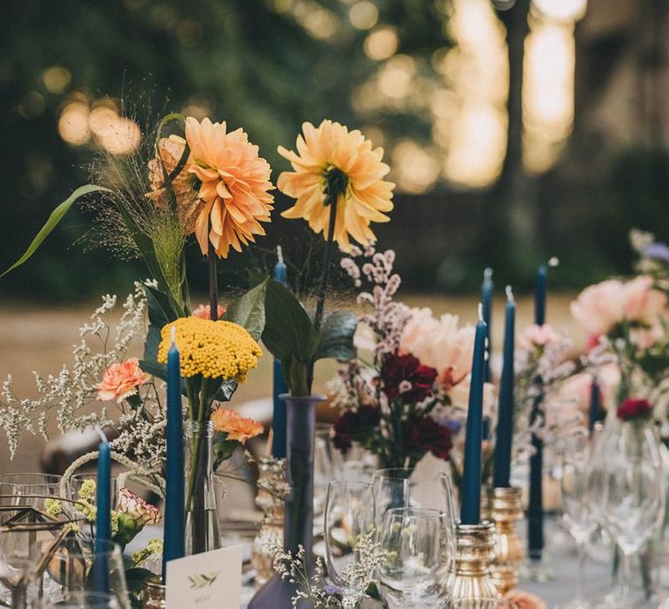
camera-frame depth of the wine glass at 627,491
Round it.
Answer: About 2.1 m.
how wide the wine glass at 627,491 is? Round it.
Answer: About 0.1 m.
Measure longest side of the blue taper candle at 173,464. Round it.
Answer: About 0.2 m.
